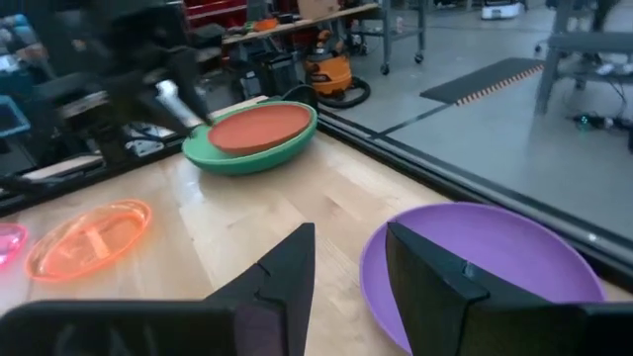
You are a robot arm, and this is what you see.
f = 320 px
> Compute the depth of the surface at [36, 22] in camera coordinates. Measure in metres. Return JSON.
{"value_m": 0.48}
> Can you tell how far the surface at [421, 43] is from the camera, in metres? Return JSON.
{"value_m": 3.79}
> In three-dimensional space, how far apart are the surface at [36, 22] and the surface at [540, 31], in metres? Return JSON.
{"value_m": 5.27}
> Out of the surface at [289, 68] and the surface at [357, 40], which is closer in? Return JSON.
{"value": "surface at [289, 68]"}
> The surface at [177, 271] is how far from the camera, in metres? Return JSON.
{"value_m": 0.37}
